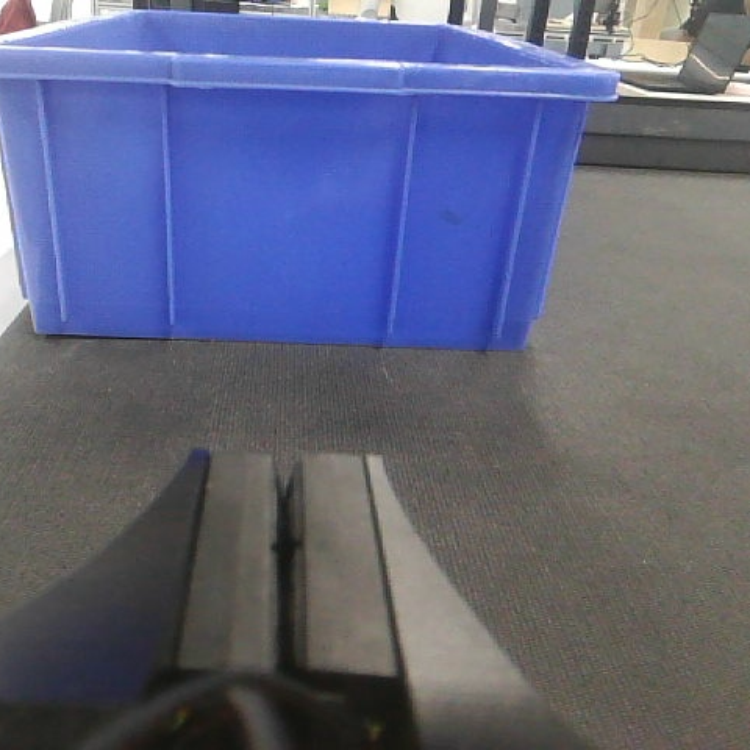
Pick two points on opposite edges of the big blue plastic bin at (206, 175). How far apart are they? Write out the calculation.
True span ~ 31.3 cm
Edges: (6, 169), (566, 188)
Apparent span = sqrt((566 - 6)**2 + (188 - 169)**2) = 560 px
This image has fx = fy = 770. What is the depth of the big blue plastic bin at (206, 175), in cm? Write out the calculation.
Depth = focal length * true span / apparent span = 770 * 31.3 / 560 = 43.0 cm
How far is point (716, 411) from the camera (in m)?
0.427
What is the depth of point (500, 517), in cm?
33.3
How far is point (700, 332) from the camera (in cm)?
52.9
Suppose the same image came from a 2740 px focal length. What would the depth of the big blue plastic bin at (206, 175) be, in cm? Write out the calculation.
Depth = focal length * true span / apparent span = 2740 * 31.3 / 560 = 153.1 cm
